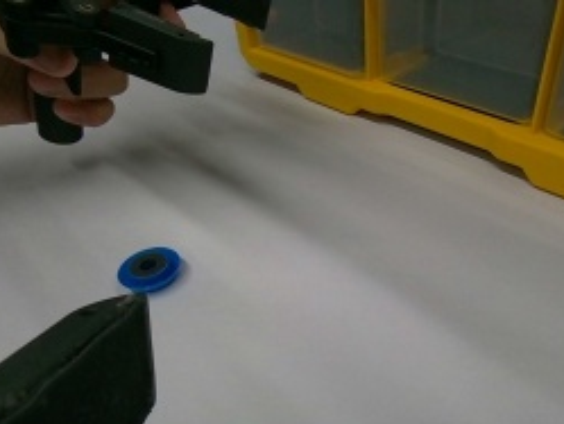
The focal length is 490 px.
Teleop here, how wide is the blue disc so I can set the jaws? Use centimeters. 2.5 cm.
